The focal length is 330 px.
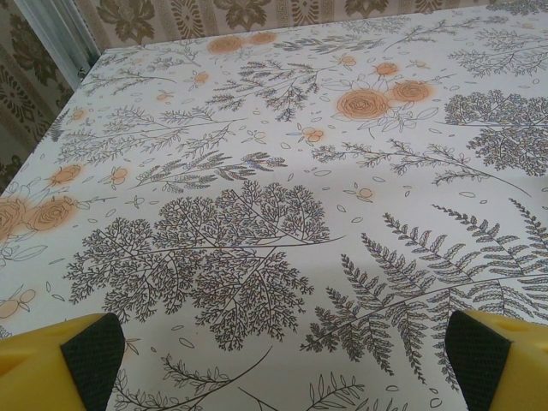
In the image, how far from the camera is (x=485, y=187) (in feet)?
0.650

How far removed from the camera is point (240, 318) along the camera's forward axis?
6.52 inches

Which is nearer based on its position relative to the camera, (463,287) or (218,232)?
(463,287)

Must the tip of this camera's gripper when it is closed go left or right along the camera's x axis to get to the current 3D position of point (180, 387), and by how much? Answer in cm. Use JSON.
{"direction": "left", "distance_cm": 4.5}

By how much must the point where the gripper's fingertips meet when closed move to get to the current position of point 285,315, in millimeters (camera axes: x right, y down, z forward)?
(2, 20, 70)

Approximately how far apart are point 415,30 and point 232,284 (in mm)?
310

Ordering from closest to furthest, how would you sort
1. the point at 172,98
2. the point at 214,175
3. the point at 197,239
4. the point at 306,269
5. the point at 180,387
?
the point at 180,387, the point at 306,269, the point at 197,239, the point at 214,175, the point at 172,98

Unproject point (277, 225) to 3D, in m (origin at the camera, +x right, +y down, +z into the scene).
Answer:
(0.001, 0.012, 0.199)

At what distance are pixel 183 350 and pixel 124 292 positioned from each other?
0.167ft

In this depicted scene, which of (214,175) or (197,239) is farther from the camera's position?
(214,175)

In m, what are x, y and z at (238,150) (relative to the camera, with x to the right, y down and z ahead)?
(-0.028, -0.041, 0.246)

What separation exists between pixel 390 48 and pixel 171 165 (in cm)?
23.1

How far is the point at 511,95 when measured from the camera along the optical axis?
0.248 metres

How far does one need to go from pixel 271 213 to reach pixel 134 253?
0.086 meters

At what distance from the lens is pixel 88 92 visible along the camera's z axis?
0.331 meters

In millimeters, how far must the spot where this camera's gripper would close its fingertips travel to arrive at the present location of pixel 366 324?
78

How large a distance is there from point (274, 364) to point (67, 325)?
0.095 metres

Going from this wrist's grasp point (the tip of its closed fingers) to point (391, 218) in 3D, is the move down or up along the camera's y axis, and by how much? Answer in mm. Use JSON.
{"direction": "up", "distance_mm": 27}

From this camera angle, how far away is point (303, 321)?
0.161 metres

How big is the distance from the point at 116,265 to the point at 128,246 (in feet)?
0.046

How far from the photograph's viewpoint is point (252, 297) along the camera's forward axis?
172 mm

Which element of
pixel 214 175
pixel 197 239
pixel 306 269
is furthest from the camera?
pixel 214 175

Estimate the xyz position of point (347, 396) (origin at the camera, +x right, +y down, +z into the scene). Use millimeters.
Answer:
(30, 80, 139)

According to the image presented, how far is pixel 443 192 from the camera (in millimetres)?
200

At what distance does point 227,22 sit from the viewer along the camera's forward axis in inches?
15.86

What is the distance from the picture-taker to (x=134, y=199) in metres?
0.227

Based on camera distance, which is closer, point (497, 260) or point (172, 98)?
point (497, 260)
